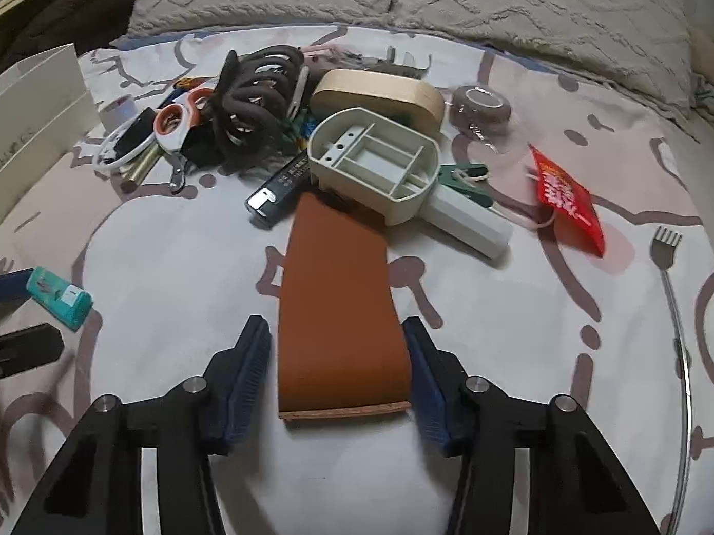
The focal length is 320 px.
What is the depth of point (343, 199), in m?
0.15
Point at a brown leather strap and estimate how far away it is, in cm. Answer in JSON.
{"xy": [342, 352], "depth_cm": 9.6}
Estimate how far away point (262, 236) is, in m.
0.15
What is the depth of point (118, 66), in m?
0.39
